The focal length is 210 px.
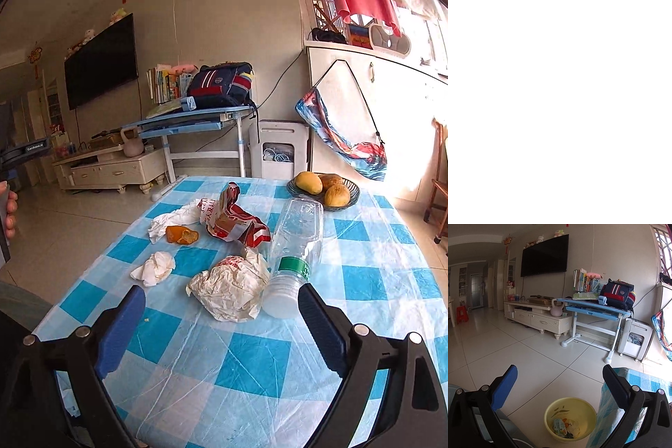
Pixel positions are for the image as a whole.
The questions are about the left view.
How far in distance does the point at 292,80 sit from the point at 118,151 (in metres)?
1.476

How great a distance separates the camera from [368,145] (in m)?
0.952

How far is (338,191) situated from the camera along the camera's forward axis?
0.339m

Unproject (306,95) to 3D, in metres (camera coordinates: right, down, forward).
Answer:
(0.460, -0.719, 0.960)

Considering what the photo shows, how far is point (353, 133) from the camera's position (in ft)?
3.201

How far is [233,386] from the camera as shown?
13.3 centimetres

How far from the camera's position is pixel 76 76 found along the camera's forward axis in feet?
4.953

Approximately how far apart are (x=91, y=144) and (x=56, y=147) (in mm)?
816

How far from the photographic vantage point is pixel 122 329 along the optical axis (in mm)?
74

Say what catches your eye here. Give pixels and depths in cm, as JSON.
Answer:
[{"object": "tabletop", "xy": [256, 351], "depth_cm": 16.1}, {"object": "crumpled paper wrapper", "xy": [230, 291], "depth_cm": 19.0}]

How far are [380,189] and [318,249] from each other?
128.6 cm

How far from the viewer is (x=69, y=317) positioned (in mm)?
190

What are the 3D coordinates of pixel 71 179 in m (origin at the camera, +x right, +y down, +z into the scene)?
(-1.735, -0.522, 1.924)

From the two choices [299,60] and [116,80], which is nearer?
[299,60]

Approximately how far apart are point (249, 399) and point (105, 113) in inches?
97.06

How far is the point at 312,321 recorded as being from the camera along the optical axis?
84 millimetres

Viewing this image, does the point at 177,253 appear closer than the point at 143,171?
Yes

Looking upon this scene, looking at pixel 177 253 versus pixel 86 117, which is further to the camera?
pixel 86 117
